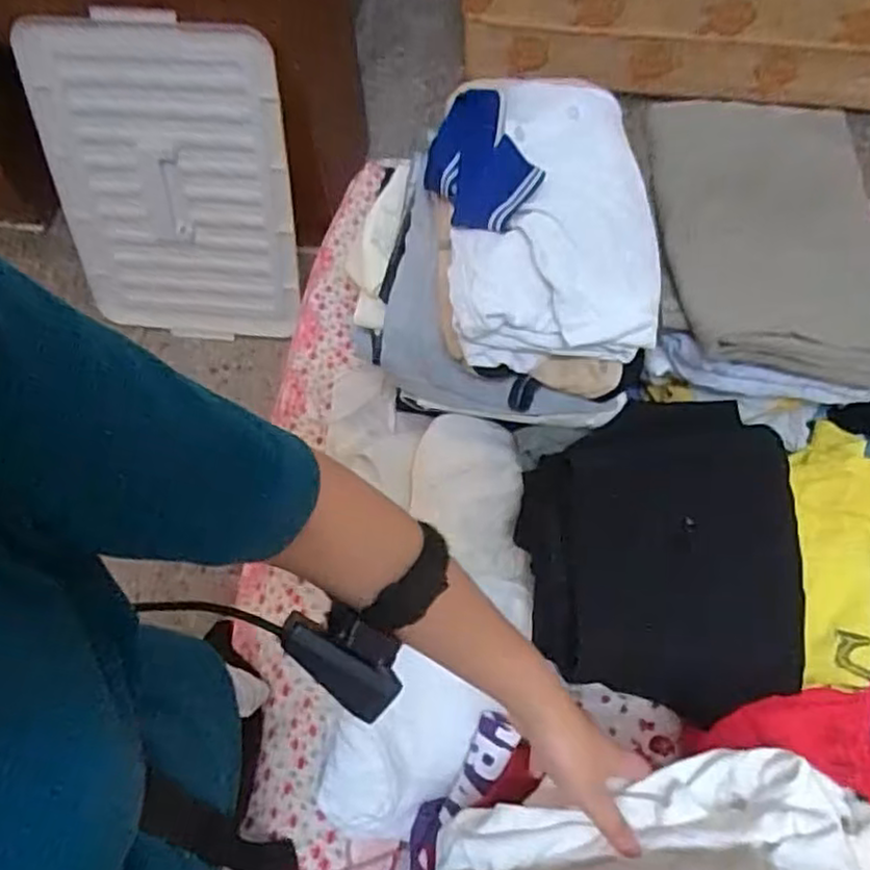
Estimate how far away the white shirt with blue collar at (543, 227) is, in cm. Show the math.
Edge pixels: (528, 79), (528, 374)
Actual size: about 25.4 cm
Size in the image = 374 - 79 = 295 px
Focal length: about 730 px
Distance = focal length * actual size / size in the image = 730 * 25.4 / 295 = 62.9 cm
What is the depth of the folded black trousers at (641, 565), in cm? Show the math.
Edge pixels: (689, 403), (689, 723)
Actual size: about 29.5 cm
Size in the image = 723 - 403 = 320 px
Distance = focal length * actual size / size in the image = 730 * 29.5 / 320 = 67.3 cm
